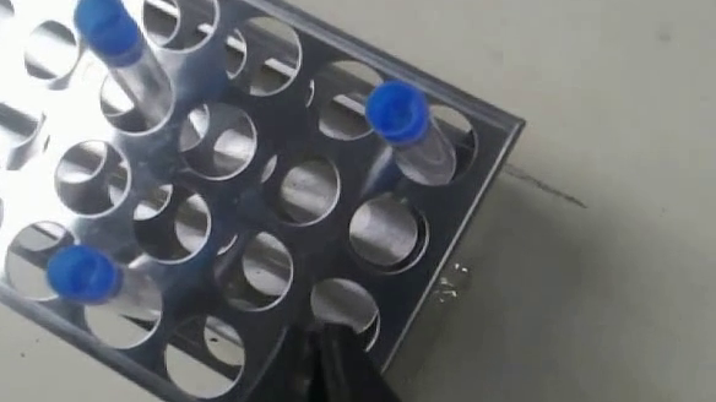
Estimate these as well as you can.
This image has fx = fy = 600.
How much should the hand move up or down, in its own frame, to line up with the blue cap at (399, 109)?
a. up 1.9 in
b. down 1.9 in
a. up 1.9 in
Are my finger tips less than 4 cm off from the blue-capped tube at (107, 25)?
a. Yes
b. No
b. No
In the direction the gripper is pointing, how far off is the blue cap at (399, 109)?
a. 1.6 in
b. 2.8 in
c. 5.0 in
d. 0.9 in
d. 0.9 in
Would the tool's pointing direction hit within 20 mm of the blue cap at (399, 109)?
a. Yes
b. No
b. No
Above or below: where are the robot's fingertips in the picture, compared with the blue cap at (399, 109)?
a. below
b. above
a. below
